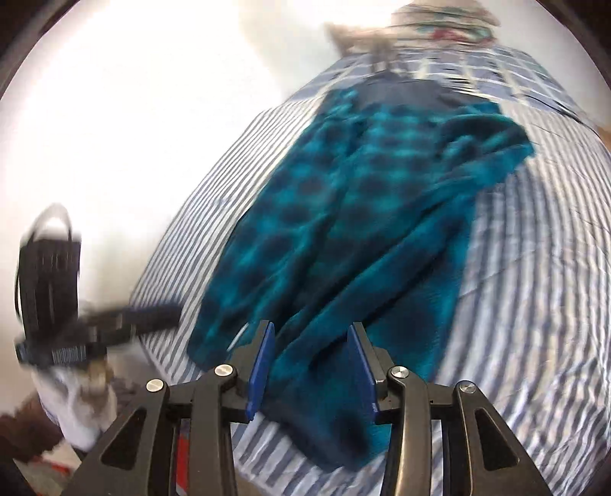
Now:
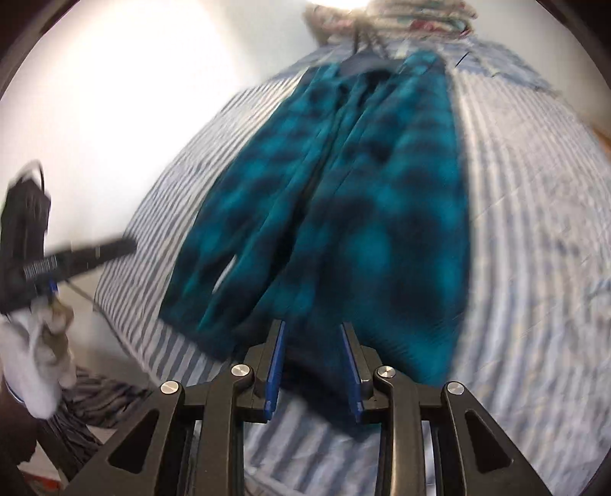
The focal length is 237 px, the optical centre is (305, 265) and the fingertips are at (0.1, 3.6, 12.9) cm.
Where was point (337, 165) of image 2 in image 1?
[345, 221]
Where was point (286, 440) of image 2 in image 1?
[279, 460]
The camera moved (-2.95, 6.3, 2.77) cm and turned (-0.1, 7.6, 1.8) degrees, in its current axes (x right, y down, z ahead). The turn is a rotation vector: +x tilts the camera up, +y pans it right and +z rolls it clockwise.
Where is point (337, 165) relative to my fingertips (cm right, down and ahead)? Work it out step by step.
Match in image 1: (345, 221)
Lens distortion: too large to triangulate
Depth ~ 21.2 cm
Right of the camera ~ 3.1 cm
Down from the camera ~ -9.6 cm
Offset = (right, down, depth) - fingertips = (3.1, -9.6, 21.2) - (0.1, 3.6, 12.9) = (3.0, -13.2, 8.3) cm
Between the fingers? no
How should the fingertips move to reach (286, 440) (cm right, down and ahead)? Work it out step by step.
Match in image 1: (279, 460)
Lens distortion: too large to triangulate
Depth ~ 14.7 cm
Right of the camera ~ -1.5 cm
Down from the camera ~ 13.7 cm
Offset = (right, down, depth) - fingertips = (-1.5, 13.7, 14.7) - (0.1, 3.6, 12.9) = (-1.6, 10.1, 1.8) cm
Between the fingers? no
